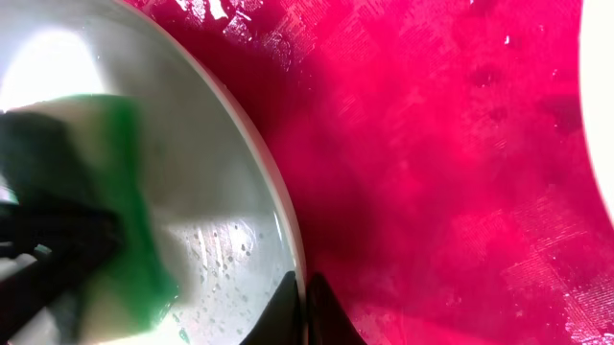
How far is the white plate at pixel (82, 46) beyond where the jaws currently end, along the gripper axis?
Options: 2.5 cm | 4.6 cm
4.6 cm
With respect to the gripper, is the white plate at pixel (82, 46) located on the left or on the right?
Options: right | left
left
